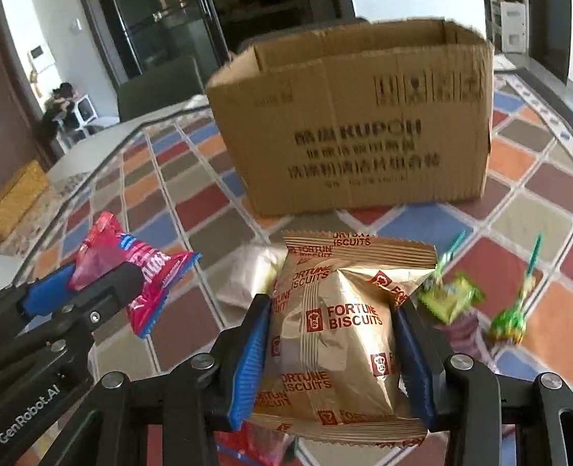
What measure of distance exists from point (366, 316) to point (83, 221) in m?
0.561

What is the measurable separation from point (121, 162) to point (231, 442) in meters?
0.641

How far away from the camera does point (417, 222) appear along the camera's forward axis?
0.269 m

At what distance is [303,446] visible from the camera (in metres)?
0.169

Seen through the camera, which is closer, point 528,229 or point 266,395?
point 266,395

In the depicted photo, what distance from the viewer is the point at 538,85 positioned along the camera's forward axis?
384mm

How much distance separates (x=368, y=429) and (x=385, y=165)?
21.7cm

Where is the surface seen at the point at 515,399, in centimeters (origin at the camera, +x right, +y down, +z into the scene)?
(5.6, 4.4, 5.7)

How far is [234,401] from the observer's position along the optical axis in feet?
0.228

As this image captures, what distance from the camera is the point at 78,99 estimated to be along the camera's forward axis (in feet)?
5.605

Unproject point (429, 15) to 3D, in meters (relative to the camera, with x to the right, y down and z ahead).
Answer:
(0.592, -0.952, 1.035)

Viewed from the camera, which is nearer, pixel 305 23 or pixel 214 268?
pixel 214 268

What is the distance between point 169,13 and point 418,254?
1.948 meters

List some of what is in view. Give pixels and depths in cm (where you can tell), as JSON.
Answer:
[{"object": "yellow box", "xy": [14, 202]}, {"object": "green candy", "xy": [450, 297], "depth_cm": 19.4}, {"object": "pale packet", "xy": [250, 279], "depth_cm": 25.1}, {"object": "purple sweet", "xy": [465, 333], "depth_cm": 18.0}, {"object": "cardboard box", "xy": [358, 119], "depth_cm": 22.7}]

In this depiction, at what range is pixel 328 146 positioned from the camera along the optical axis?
25.1 centimetres

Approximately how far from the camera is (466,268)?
0.721 feet

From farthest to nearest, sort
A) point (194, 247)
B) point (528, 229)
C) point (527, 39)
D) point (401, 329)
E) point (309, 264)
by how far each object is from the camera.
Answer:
point (527, 39)
point (194, 247)
point (528, 229)
point (309, 264)
point (401, 329)

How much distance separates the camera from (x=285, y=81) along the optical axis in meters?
0.215
